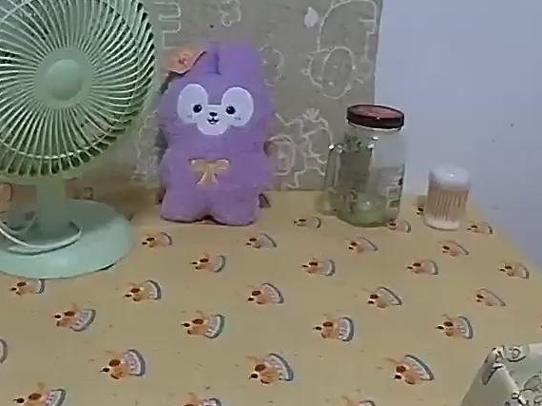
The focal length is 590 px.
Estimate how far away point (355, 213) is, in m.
0.712
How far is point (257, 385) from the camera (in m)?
0.442
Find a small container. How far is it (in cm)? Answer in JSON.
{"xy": [365, 166], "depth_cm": 68.3}
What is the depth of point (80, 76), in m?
0.476
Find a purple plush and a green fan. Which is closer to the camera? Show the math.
Purple plush: pixel (212, 115), depth ≈ 68.1 cm
Green fan: pixel (43, 54), depth ≈ 46.1 cm
Depths: 46.1 < 68.1
Closer: green fan
